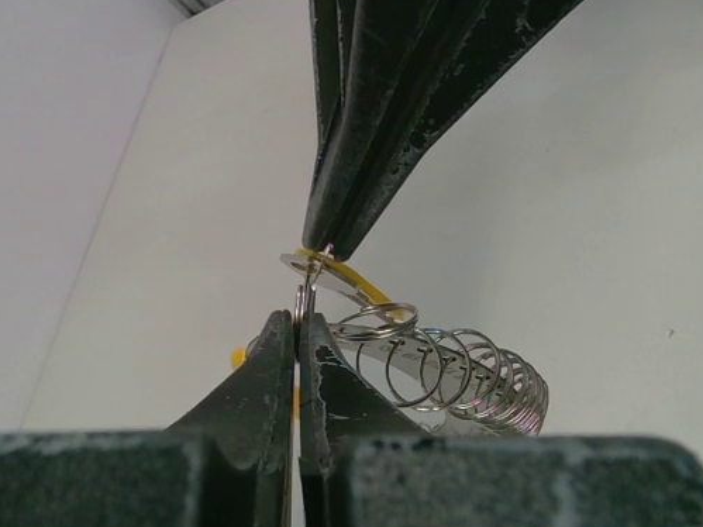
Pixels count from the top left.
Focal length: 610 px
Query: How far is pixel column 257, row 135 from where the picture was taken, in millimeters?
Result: I'd estimate 639 mm.
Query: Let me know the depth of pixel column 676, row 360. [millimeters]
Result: Its depth is about 333 mm.
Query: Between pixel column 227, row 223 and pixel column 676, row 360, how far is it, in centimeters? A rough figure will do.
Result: My estimate is 41 cm.
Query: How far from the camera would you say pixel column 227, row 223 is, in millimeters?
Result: 601 mm, roughly.
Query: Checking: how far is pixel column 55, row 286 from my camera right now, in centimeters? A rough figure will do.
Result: Somewhere near 69 cm.
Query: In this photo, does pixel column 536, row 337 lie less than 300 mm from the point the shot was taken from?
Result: No
